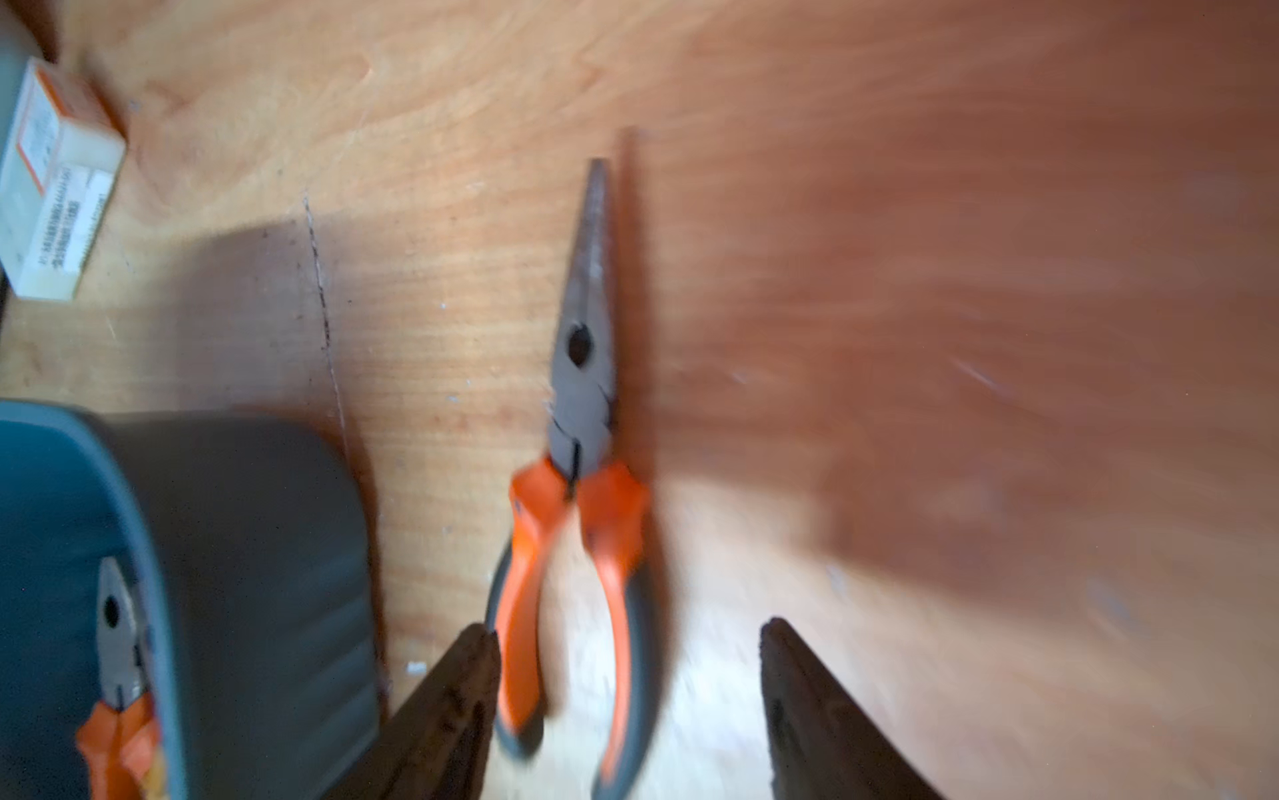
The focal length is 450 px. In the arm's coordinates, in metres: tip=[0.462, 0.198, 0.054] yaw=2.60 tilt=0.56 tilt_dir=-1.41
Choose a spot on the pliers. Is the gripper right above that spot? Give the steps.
Pliers: at (579, 476)
Spot straight below the gripper: (659, 601)
Error right in the image ≈ -0.021 m
Error up in the image ≈ 0.028 m
Image right, in the arm's axes = (cos(yaw), sin(yaw)) = (cos(2.60), sin(2.60)) = (-0.857, 0.516)
Image up, in the arm's axes = (-sin(yaw), cos(yaw)) = (-0.516, -0.857)
Move = error right × image right + error up × image up = -0.021 × (-0.857, 0.516) + 0.028 × (-0.516, -0.857) = (0.004, -0.035) m
New position = tip + move = (0.462, 0.198) + (0.004, -0.035) = (0.466, 0.163) m
Length of the move = √(0.004² + (-0.035)²) = 0.035 m
Lined up (within 0.02 m)? 0.035 ≥ 0.02, so no
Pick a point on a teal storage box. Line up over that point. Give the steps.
Teal storage box: at (220, 501)
Spot straight below the gripper: (659, 601)
Error right in the image ≈ -0.114 m
Error up in the image ≈ 0.020 m
Image right, in the arm's axes = (cos(yaw), sin(yaw)) = (cos(2.60), sin(2.60)) = (-0.857, 0.516)
Image up, in the arm's axes = (-sin(yaw), cos(yaw)) = (-0.516, -0.857)
Move = error right × image right + error up × image up = -0.114 × (-0.857, 0.516) + 0.020 × (-0.516, -0.857) = (0.087, -0.076) m
New position = tip + move = (0.462, 0.198) + (0.087, -0.076) = (0.549, 0.122) m
Length of the move = √(0.087² + (-0.076)²) = 0.116 m
Already lined up (within 0.02 m)? 0.116 ≥ 0.02, so no
